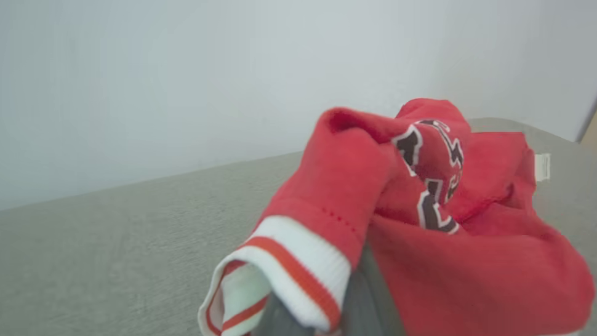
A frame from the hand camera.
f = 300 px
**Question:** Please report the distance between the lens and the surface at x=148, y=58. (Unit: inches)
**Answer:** Roughly 18.5 in.

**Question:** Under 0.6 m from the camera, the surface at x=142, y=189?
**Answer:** yes

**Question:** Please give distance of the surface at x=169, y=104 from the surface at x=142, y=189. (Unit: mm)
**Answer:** About 201 mm apart.

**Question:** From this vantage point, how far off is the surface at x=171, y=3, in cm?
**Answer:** Its depth is about 45.4 cm.

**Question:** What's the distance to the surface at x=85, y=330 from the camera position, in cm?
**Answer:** That's 19.1 cm.

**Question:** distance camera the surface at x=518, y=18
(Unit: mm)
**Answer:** Around 703 mm.

